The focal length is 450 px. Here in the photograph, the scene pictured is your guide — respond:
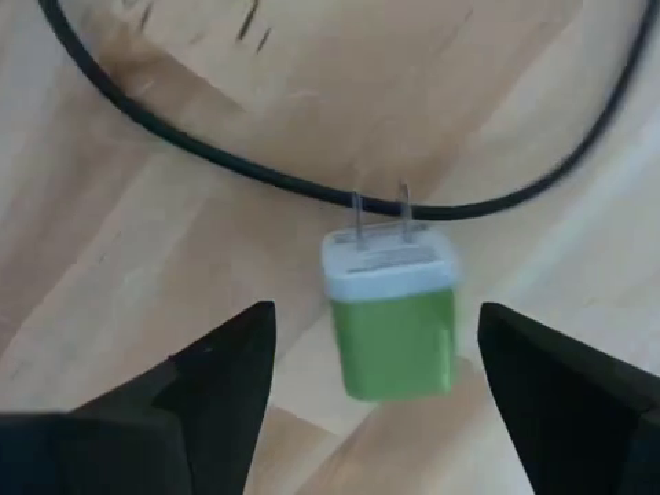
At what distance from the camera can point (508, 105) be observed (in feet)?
0.382

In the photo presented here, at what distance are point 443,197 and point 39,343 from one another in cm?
13.1

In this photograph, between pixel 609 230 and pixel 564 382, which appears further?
pixel 609 230

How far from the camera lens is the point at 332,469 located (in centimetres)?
16.6

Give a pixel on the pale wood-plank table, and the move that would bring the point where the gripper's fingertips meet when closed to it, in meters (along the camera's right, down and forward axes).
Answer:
[65,235], offset (-0.087, -0.021, 0.017)

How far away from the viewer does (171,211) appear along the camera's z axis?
12.4 centimetres

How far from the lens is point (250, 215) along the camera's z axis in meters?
0.125

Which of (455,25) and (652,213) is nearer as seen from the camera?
(455,25)

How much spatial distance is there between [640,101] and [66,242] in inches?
6.43

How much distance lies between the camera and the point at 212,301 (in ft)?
0.446

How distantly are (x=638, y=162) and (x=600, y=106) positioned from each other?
0.070 feet

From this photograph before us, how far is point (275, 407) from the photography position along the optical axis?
0.501ft

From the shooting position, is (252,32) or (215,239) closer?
(252,32)

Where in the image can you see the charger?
[392,310]

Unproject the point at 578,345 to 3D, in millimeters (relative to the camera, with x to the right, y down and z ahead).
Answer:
(45, 18, 79)

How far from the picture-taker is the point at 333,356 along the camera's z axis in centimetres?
14.6

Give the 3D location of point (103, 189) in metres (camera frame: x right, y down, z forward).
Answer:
(-0.061, -0.016, 0.121)

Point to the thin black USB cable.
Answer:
[231, 162]

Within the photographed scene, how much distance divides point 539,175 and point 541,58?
31mm

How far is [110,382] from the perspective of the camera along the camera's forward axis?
14.6cm
